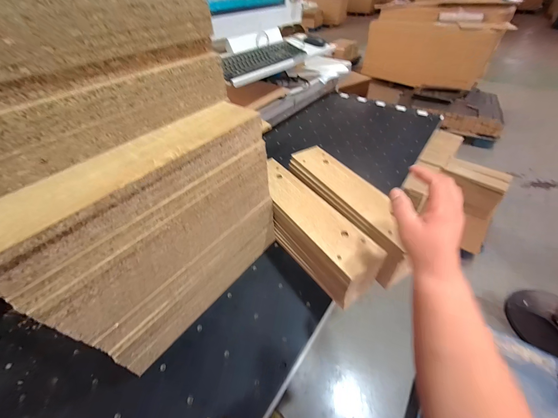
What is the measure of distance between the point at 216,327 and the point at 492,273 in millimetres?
1714

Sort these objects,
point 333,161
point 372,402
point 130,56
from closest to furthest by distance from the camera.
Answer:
point 130,56
point 333,161
point 372,402

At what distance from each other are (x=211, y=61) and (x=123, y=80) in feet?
0.48

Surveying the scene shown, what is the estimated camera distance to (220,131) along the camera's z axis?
1.177ft

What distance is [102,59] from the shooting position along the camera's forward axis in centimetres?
28.9

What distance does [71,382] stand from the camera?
16.05 inches

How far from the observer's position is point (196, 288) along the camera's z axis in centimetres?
44.2

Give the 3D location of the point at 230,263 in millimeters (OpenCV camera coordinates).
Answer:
(-102, 115, 503)

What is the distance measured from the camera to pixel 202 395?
15.47 inches

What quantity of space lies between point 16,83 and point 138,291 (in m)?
0.27

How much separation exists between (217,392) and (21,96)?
18.77 inches

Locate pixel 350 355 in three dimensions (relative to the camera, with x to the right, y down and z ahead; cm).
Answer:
(35.9, 73.4, 119.8)

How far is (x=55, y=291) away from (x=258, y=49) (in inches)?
38.32

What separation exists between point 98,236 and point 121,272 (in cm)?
6.3

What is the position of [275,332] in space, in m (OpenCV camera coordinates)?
(-0.007, 0.240, 0.462)

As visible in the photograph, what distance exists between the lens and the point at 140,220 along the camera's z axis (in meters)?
0.30

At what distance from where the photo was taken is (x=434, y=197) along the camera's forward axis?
0.27 m

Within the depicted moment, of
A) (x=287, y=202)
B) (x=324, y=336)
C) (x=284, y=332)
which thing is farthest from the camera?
(x=324, y=336)

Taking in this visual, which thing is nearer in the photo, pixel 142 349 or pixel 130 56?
pixel 130 56

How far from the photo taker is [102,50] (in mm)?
283

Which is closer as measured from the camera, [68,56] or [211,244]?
[68,56]

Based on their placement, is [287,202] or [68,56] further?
[287,202]

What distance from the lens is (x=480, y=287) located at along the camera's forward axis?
58.83 inches
